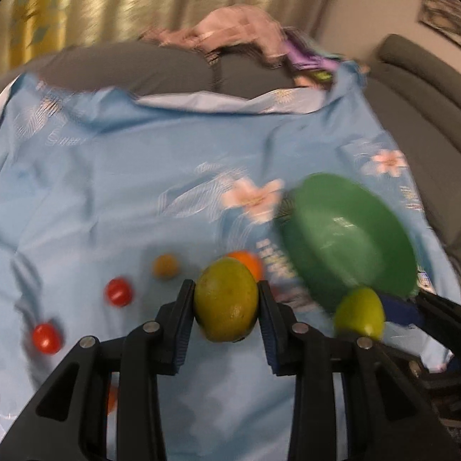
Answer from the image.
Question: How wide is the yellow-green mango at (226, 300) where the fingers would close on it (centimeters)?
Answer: About 3.3 cm

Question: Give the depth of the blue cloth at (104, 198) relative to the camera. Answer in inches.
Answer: About 10.0 in

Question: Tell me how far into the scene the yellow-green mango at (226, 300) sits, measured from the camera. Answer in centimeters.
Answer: About 9.9 cm

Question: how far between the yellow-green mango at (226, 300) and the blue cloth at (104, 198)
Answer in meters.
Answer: About 0.238 m

